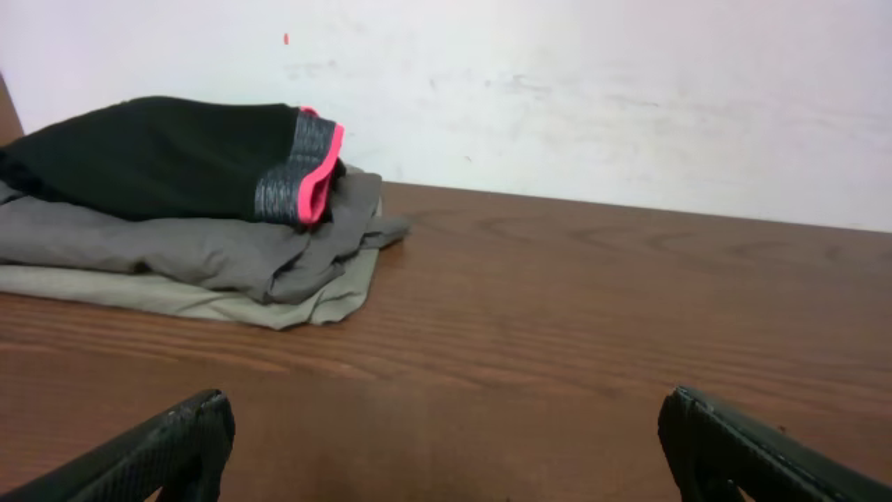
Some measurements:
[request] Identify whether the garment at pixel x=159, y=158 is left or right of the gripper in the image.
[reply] left
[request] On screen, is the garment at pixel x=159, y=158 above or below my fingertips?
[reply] above
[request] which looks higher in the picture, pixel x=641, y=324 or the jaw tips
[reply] pixel x=641, y=324
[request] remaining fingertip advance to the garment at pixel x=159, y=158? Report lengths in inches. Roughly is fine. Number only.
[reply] 12
